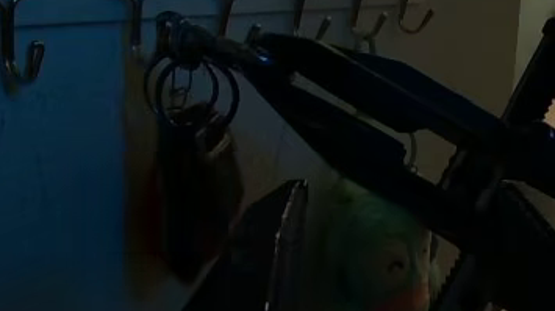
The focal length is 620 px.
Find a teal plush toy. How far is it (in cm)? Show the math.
Location: (379, 252)
Edge pixels: (328, 283), (431, 279)
Size in pixels = √((431 − 328)² + (283 − 279)²) = 103 px
Physical size ≈ 5.6 cm
Depth = focal length × physical size / size in pixels = 620 × 5.6 / 103 = 33.7 cm
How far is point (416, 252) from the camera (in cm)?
31.8
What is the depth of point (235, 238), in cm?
8.9
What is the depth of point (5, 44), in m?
0.180
